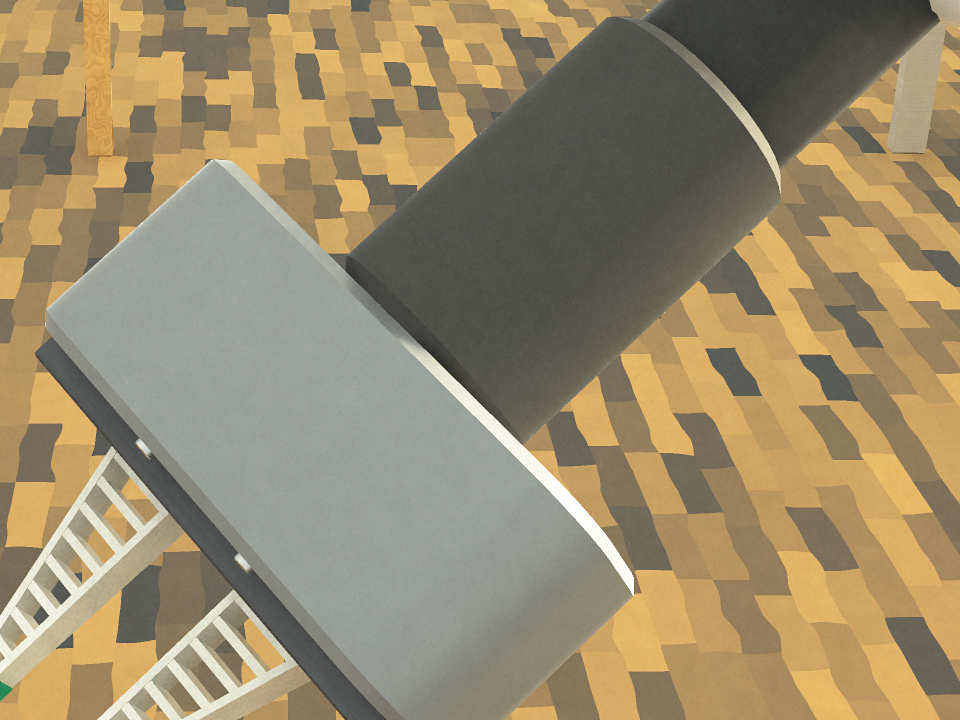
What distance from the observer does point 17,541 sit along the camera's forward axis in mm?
2448

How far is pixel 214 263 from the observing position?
0.385m

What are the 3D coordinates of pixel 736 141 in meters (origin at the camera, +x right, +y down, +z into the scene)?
(0.049, -0.042, 0.374)

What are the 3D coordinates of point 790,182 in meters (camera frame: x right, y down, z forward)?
(0.601, -0.344, 3.781)

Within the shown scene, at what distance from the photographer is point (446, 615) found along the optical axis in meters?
0.342

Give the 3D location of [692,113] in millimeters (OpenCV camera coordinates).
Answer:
(40, -47, 372)

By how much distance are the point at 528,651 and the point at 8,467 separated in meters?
2.350

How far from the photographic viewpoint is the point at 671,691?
223.9 centimetres

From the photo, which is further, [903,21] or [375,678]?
[903,21]

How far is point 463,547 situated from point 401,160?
345.0 cm

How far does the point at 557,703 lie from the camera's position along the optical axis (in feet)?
7.235

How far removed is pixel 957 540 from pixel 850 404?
1.289 ft

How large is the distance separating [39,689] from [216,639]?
1.872 meters

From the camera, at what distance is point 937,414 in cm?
291.6

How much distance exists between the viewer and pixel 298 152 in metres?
3.773

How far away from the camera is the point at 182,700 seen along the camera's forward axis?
2170 millimetres

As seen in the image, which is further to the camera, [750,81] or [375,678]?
[750,81]

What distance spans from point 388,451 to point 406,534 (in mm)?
17

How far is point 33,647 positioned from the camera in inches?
15.20
